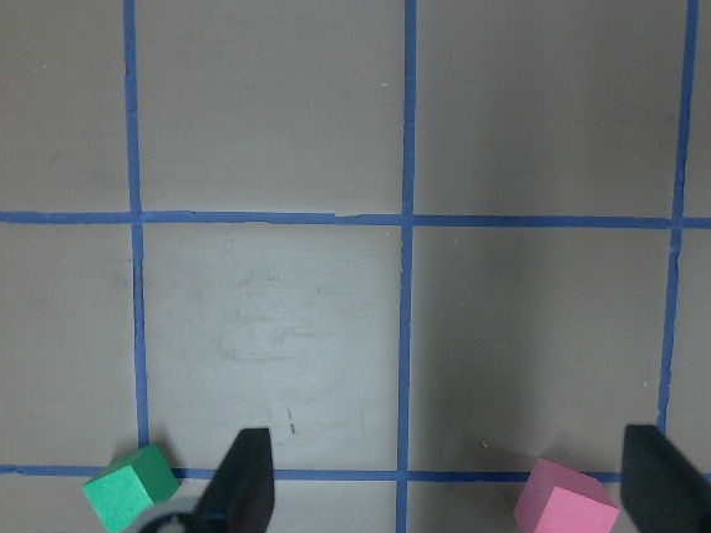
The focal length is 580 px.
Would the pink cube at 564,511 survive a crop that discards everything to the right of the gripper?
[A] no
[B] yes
[A] no
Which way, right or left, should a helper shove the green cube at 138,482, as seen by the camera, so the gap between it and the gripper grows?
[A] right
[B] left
[B] left
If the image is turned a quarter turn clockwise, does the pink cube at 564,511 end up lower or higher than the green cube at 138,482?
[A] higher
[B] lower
[B] lower
